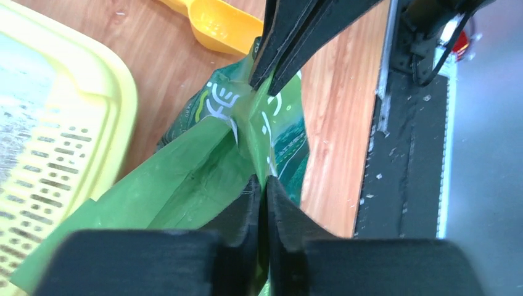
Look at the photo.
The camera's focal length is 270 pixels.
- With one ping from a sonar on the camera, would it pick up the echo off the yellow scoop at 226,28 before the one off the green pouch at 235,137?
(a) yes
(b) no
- b
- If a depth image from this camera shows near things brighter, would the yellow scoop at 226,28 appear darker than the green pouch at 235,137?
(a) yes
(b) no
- a
